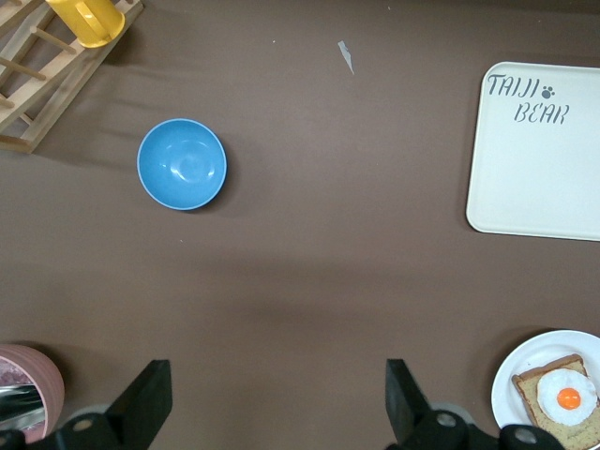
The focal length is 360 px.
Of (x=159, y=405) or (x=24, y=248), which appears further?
(x=24, y=248)

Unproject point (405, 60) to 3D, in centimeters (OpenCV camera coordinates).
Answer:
(16.0, -26.4, 56.4)

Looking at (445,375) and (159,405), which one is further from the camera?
(445,375)

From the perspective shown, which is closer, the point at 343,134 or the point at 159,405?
the point at 159,405

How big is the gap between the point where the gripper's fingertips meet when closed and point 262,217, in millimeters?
444

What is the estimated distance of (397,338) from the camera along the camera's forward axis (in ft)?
2.009

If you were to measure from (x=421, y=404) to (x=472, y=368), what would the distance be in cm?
58.8

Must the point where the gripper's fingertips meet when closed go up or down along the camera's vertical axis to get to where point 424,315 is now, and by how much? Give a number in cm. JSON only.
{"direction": "down", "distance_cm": 8.2}

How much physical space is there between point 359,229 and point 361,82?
233mm

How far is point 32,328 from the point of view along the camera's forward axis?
0.628 meters

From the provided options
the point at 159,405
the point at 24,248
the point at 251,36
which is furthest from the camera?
the point at 24,248

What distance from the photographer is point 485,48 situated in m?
0.559

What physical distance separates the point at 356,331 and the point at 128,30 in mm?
610

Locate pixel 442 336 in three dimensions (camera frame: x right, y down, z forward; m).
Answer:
(0.234, 0.180, 0.610)

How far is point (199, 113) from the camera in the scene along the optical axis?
58.0 centimetres

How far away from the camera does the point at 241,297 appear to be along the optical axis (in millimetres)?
612

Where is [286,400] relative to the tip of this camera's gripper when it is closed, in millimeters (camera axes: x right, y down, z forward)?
(-19, 236, 465)

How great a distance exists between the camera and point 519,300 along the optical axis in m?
0.600

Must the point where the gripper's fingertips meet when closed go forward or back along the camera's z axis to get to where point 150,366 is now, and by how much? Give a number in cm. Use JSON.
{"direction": "back", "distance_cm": 2.5}

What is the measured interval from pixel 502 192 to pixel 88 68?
2.230 ft

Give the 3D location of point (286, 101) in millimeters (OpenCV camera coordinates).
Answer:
(-26, -202, 575)

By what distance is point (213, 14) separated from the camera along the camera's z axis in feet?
1.846

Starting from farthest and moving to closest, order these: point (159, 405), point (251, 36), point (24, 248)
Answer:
point (24, 248) → point (251, 36) → point (159, 405)

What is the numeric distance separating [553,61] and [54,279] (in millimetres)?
887

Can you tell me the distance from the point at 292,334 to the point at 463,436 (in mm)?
537

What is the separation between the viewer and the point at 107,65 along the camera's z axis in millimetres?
574

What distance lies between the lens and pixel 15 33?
1.809ft
